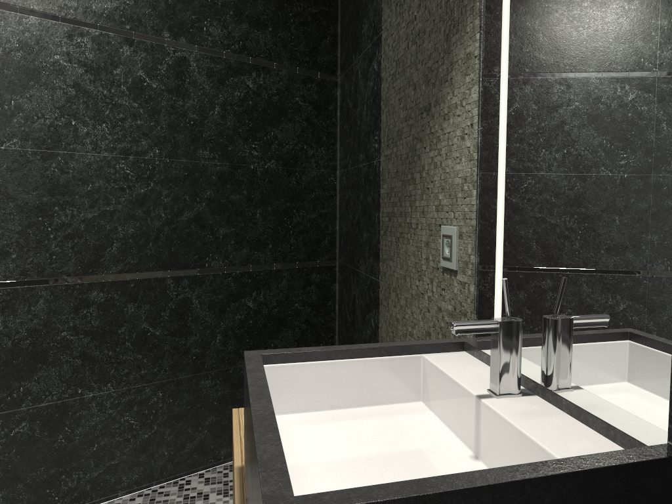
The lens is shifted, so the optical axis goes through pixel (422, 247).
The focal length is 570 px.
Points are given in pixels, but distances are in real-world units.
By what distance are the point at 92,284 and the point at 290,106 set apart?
1.40m

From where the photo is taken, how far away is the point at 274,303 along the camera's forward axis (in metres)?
3.28

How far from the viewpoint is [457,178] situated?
1711 mm

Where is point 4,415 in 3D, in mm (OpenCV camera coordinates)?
(-1747, 699, 2397)

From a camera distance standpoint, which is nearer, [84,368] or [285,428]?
[285,428]

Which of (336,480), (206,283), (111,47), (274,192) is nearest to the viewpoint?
(336,480)

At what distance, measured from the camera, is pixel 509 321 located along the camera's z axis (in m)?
1.17

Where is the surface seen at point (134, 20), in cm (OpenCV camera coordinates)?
(-133, -106, 266)

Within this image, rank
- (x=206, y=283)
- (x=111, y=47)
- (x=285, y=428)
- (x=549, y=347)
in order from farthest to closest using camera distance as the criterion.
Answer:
(x=206, y=283), (x=111, y=47), (x=285, y=428), (x=549, y=347)

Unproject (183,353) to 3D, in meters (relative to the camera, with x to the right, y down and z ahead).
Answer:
(-1.22, 0.54, 2.92)

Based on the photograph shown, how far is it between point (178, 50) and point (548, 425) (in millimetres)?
2619

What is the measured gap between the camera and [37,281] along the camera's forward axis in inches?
96.5

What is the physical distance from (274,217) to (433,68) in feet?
5.43

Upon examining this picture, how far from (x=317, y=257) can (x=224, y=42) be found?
1.29 meters

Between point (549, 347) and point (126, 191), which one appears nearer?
point (549, 347)

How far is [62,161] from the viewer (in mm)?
2492

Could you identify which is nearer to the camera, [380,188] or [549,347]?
[549,347]

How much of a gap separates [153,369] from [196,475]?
629mm

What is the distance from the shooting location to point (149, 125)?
2.74 m

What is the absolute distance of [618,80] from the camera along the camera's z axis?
0.94m

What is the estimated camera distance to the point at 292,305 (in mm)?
3369

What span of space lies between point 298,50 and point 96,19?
1.06m

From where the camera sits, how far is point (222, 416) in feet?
10.2
